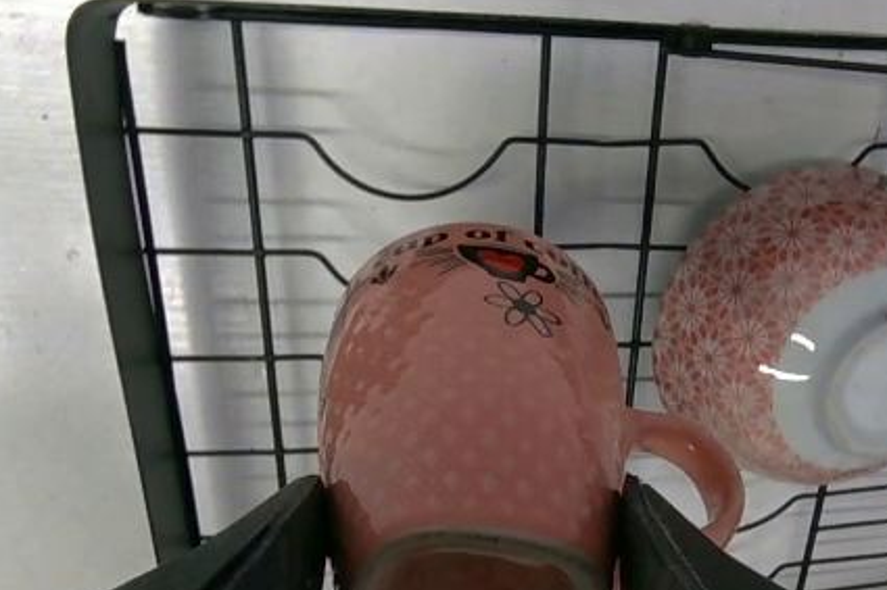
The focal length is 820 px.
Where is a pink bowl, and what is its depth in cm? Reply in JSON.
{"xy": [819, 322], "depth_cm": 24.8}
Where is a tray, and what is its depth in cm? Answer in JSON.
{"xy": [132, 280], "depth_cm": 24.1}
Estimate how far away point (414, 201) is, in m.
0.264
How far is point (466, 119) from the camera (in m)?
0.257
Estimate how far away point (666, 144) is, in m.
0.269
